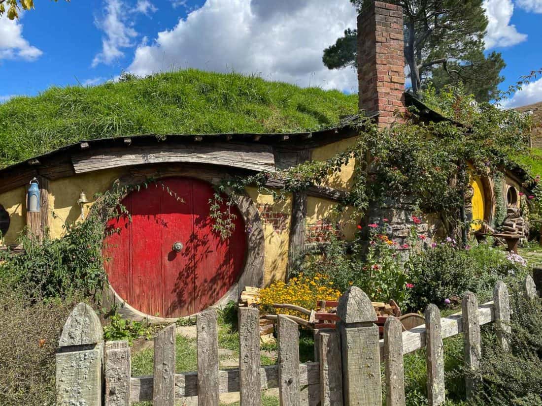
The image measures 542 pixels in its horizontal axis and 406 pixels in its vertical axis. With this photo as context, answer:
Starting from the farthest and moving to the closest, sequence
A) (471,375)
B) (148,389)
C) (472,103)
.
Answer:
(472,103) > (471,375) > (148,389)

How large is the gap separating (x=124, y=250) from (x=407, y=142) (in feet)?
15.6

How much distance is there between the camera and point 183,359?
4082mm

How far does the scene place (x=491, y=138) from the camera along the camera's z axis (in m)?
6.60

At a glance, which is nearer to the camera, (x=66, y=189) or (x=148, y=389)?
(x=148, y=389)

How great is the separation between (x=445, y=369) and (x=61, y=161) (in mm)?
5051

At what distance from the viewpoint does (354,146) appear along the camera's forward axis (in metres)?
6.17

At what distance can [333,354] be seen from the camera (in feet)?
6.39

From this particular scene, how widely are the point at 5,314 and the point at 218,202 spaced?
10.4ft

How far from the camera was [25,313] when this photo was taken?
2941 millimetres

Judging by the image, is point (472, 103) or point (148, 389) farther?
point (472, 103)

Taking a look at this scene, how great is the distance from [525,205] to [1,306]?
13.8m

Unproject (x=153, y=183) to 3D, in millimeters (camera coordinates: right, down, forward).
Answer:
(-1731, -284, 5324)

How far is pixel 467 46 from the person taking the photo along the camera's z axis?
1659 cm

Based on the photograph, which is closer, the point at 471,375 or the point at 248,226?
the point at 471,375

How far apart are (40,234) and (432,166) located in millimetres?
6023

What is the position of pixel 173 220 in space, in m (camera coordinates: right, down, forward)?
(-1.47, 0.27, 5.45)

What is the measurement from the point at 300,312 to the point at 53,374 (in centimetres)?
301

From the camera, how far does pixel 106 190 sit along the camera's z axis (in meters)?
5.08

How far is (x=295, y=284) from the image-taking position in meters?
5.62

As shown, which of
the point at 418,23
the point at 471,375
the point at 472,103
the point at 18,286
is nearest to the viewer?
the point at 471,375

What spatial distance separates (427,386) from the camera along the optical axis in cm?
246

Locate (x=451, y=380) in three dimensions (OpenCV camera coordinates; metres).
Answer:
(1.48, 1.46, 2.96)
